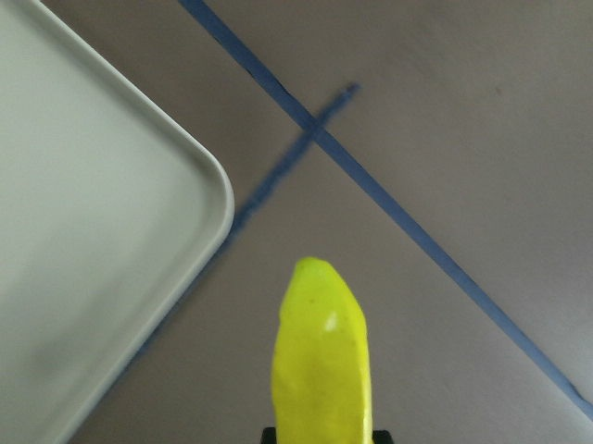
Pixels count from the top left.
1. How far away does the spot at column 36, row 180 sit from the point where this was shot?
224 mm or so.
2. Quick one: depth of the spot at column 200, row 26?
237 mm from the camera.
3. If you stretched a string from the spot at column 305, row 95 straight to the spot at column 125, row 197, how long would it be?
It comes to 120 mm.
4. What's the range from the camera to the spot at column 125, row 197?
It's 236 mm away.
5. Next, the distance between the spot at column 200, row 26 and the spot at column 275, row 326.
Somewhere around 185 mm.
